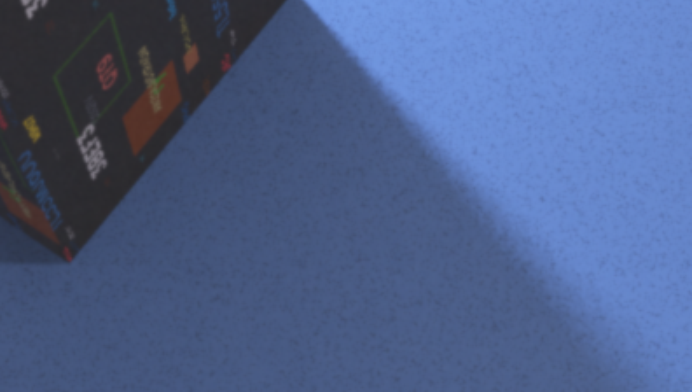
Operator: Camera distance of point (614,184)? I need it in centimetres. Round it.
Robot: 50 cm
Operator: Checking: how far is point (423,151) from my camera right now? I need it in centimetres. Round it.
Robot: 51 cm
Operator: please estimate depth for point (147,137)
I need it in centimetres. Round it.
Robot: 49 cm
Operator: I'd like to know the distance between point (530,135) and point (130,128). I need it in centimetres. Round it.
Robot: 17 cm
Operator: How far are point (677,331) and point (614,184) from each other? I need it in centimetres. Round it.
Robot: 6 cm
